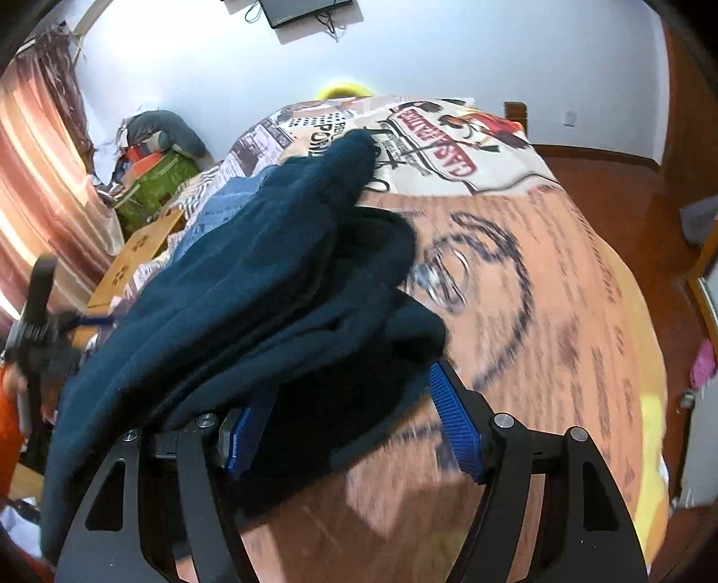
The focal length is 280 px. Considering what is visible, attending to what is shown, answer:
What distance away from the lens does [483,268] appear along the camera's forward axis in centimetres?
19.6

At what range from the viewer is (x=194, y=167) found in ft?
4.709

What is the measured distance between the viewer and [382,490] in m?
0.126

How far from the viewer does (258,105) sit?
1173mm

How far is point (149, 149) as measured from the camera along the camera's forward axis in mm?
1134

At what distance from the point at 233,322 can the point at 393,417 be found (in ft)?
0.346

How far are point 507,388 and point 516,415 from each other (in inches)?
0.76

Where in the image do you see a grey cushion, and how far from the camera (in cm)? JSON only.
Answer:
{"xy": [168, 125], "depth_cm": 109.5}

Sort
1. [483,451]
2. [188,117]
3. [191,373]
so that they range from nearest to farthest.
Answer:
[483,451], [191,373], [188,117]

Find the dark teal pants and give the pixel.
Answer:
(251,287)

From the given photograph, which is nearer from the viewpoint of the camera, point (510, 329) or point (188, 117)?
point (510, 329)

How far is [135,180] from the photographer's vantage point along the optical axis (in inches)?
41.65

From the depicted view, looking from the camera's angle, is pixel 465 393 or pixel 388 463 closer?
pixel 465 393

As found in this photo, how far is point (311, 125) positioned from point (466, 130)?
0.345 metres

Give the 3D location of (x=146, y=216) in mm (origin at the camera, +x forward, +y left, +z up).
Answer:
(1269, 1216, 488)

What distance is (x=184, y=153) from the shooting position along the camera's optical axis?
1291 millimetres

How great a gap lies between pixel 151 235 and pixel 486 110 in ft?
5.201

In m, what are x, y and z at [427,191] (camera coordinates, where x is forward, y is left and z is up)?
(0.287, -0.085, 0.120)

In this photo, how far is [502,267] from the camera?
0.191 m
